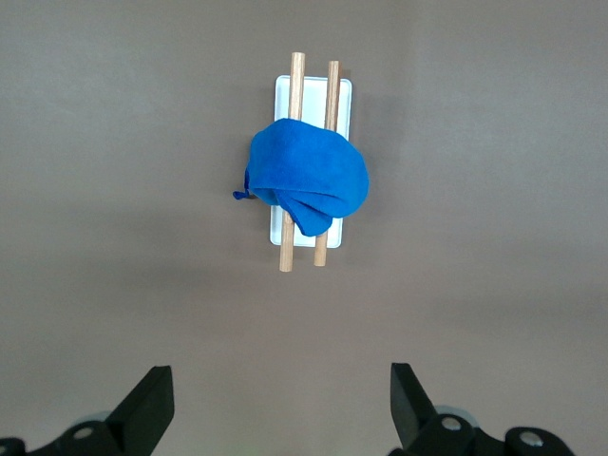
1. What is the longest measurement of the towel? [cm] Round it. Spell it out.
fifteen centimetres
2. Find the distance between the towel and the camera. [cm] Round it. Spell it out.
forty centimetres
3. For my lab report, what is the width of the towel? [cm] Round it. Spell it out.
ten centimetres
